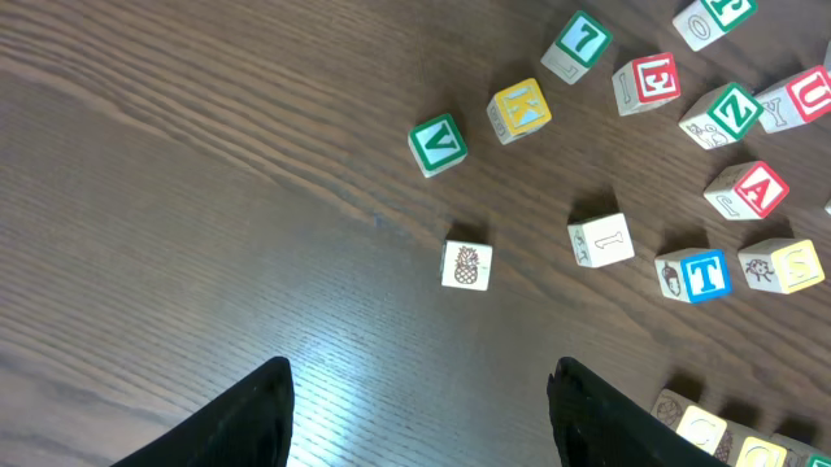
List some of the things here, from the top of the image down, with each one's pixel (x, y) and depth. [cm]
- white number block: [579, 46], 27.8 cm
- white number block: [649, 83], 27.9 cm
- white number block: [801, 99], 28.1 cm
- yellow letter block: [518, 110], 27.7 cm
- white number block: [725, 114], 28.0 cm
- white number block: [749, 190], 28.0 cm
- white pineapple block: [600, 241], 27.8 cm
- white pineapple block: [465, 265], 27.5 cm
- white number block: [787, 266], 28.1 cm
- yellow letter block: [799, 267], 28.1 cm
- white number block: [692, 275], 27.9 cm
- white pineapple block: [669, 407], 29.5 cm
- white pineapple block: [697, 426], 28.0 cm
- white pineapple block: [730, 446], 28.9 cm

